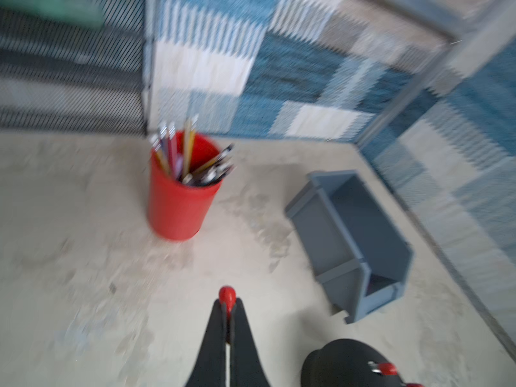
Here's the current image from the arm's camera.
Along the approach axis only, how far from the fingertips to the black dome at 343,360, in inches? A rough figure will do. 4 inches
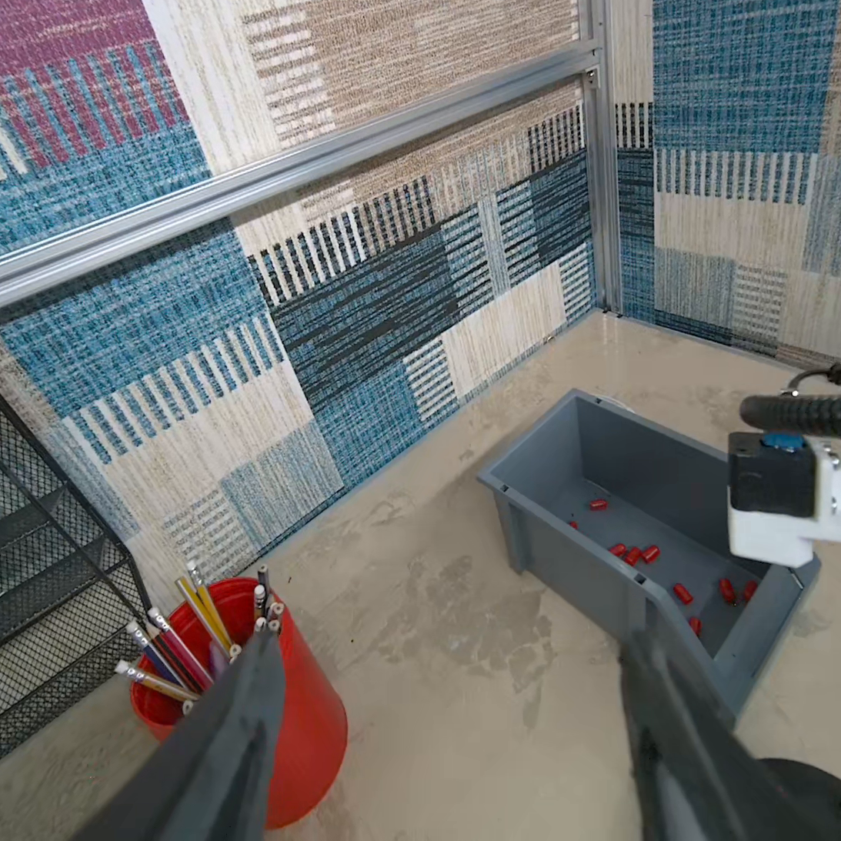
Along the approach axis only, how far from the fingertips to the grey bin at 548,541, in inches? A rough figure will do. 11 inches
